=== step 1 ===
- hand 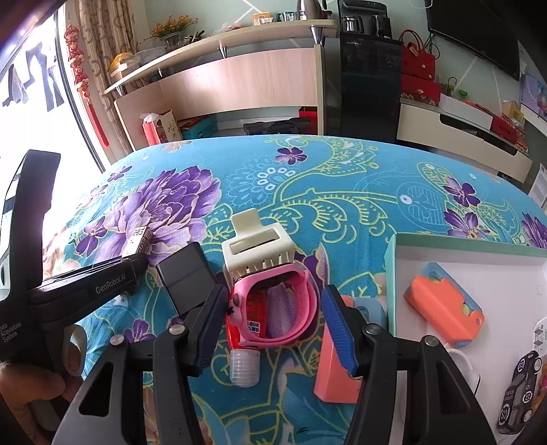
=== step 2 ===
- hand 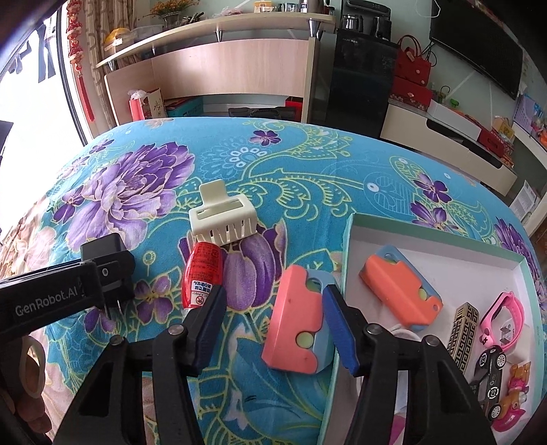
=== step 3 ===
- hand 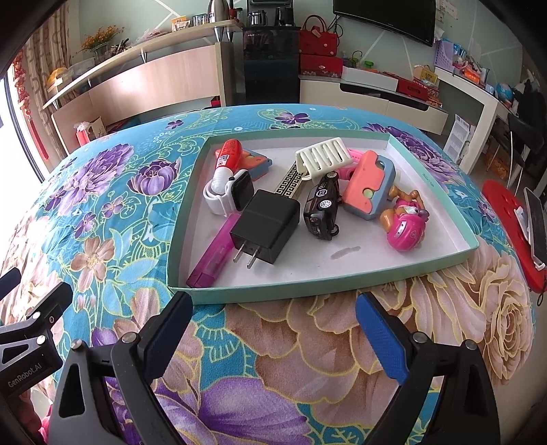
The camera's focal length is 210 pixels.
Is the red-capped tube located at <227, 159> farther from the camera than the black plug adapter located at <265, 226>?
yes
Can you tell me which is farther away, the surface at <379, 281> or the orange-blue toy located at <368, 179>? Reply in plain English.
Comparing the orange-blue toy located at <368, 179> and the surface at <379, 281>, the more distant object is the orange-blue toy located at <368, 179>.
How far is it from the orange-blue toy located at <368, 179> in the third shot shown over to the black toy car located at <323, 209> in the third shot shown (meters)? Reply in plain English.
The segment joining the orange-blue toy located at <368, 179> in the third shot shown and the black toy car located at <323, 209> in the third shot shown has a length of 0.069 m.
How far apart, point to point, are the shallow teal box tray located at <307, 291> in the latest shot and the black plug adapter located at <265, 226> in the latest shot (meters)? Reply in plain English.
The estimated distance from the black plug adapter located at <265, 226> in the latest shot to the shallow teal box tray located at <307, 291> in the latest shot is 0.059 m.
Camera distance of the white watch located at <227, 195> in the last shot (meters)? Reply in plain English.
The white watch located at <227, 195> in the last shot is at a depth of 0.185 m.
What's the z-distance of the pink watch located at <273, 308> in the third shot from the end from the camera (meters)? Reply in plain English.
Along the camera's viewing axis, the pink watch located at <273, 308> in the third shot from the end is 0.148 m out.
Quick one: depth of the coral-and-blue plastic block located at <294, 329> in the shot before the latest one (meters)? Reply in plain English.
Along the camera's viewing axis, the coral-and-blue plastic block located at <294, 329> in the shot before the latest one is 0.113 m out.
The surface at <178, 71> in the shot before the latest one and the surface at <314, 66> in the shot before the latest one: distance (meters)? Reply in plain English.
Between the surface at <178, 71> in the shot before the latest one and the surface at <314, 66> in the shot before the latest one, the distance is 1.023 m.
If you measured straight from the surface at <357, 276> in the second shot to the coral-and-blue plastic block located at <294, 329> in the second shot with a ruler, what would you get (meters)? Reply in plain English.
The surface at <357, 276> in the second shot and the coral-and-blue plastic block located at <294, 329> in the second shot sit about 0.069 m from each other.
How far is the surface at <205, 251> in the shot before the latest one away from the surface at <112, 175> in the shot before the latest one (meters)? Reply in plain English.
As the crow flies, the surface at <205, 251> in the shot before the latest one to the surface at <112, 175> in the shot before the latest one is 0.231 m.
